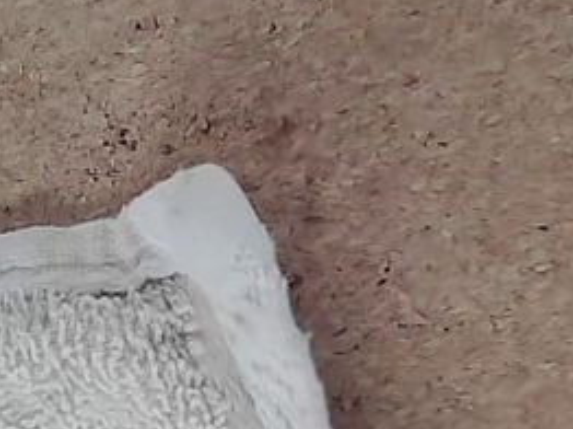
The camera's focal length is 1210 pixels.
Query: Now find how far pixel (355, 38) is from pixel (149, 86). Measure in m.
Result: 0.027 m or so.
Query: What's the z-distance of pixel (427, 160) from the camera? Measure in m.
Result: Depth: 0.142 m.
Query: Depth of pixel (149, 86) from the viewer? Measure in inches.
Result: The camera is 6.0 in from pixel (149, 86).
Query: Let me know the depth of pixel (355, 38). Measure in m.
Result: Maybe 0.145 m.
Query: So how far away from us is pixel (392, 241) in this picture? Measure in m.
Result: 0.142 m, roughly.
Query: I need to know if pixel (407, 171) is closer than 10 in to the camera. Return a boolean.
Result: True
